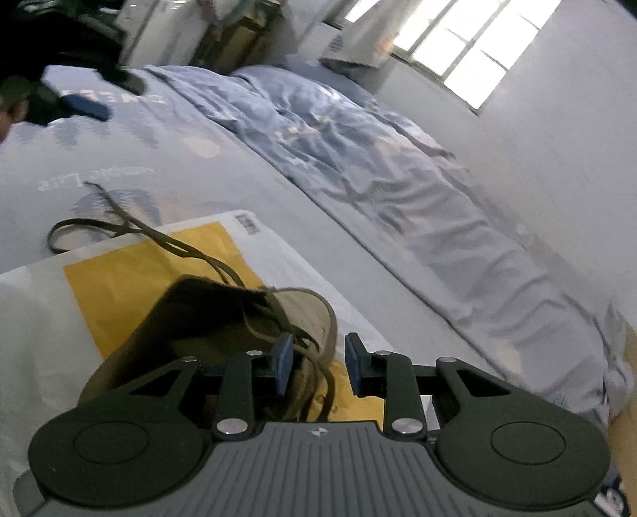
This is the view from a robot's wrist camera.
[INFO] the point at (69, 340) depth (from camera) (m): 0.160
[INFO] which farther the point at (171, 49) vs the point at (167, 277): point at (171, 49)
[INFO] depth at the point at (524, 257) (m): 0.779
